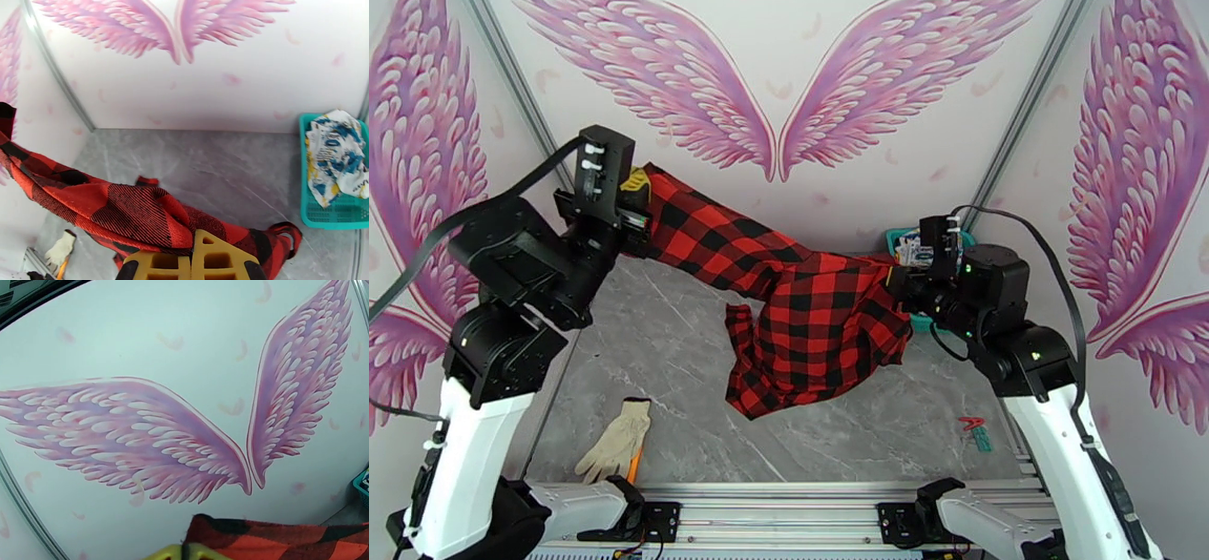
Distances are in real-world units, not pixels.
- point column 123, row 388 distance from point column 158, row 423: 0.114 m.
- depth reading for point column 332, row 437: 0.684 m.
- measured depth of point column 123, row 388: 0.553 m.
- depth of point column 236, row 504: 0.661 m.
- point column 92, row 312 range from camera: 0.505 m.
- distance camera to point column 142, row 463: 0.594 m.
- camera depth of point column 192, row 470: 0.620 m.
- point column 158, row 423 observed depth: 0.582 m.
